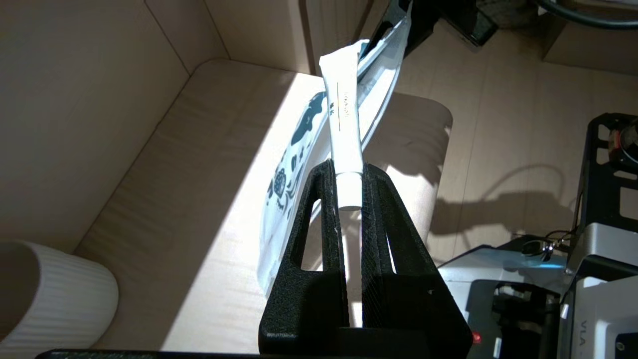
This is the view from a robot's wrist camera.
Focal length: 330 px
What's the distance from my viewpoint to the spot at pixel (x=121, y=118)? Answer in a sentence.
I'd say 371 millimetres.
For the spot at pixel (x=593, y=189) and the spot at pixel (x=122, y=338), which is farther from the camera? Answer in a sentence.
The spot at pixel (x=593, y=189) lies farther out.
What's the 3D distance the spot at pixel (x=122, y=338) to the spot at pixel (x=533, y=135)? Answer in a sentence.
It comes to 1340 millimetres.
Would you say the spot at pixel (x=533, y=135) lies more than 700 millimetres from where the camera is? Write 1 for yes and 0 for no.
1
